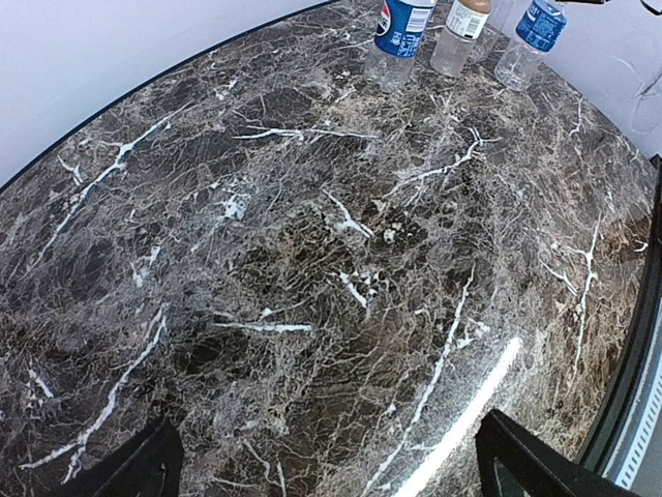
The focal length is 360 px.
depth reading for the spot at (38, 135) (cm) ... 35
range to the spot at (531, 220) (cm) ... 39
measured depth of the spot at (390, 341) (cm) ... 31
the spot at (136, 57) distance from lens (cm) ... 39
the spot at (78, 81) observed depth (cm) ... 35
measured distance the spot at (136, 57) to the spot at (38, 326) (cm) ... 36
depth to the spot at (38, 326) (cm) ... 27
